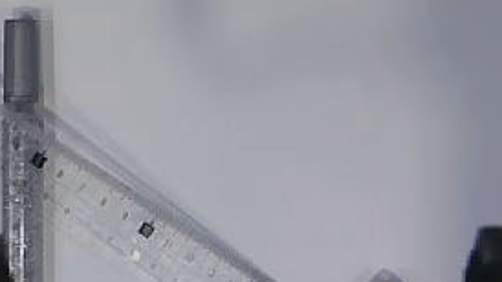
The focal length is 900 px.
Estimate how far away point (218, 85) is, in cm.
35.0
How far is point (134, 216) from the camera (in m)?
0.352
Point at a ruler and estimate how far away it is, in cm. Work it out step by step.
Location: (98, 204)
Edges: (57, 233), (109, 157)
Size in the image = √((109 - 57)² + (233 - 157)²) = 92 px
Real size ≈ 3.7 cm
Depth = focal length × real size / size in the image = 900 × 3.7 / 92 = 36.2 cm
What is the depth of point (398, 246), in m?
0.343
